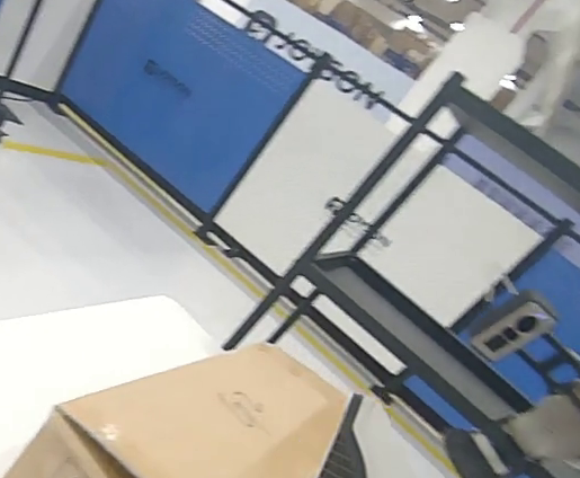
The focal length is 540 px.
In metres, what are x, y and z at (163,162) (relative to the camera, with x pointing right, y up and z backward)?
(-0.786, 0.509, -3.645)

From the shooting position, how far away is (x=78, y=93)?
382.8 centimetres

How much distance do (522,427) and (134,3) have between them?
3.75 metres

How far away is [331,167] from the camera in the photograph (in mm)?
3342

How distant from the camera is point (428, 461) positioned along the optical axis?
305.4 cm

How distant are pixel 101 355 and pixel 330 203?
277.1 centimetres

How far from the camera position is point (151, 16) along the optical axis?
12.022 feet

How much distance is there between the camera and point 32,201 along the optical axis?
2395 millimetres

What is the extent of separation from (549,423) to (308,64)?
124.56 inches

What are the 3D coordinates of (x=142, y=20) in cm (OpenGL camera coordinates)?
(-91.5, 138.0, -368.1)

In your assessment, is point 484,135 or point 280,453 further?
point 484,135

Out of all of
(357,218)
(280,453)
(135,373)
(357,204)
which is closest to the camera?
(280,453)

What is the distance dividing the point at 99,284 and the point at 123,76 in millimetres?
2013

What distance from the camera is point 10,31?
10.594ft

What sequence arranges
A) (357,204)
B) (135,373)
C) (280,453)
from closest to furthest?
(280,453) → (135,373) → (357,204)

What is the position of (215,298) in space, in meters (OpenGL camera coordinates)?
(-0.351, -0.282, -2.834)

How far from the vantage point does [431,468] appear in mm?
3019

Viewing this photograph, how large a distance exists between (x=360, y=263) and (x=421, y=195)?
1.98 m

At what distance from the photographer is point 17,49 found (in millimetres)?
3302

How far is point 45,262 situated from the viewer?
203.7 centimetres

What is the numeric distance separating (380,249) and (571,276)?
2.802ft

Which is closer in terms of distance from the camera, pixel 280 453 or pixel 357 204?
pixel 280 453
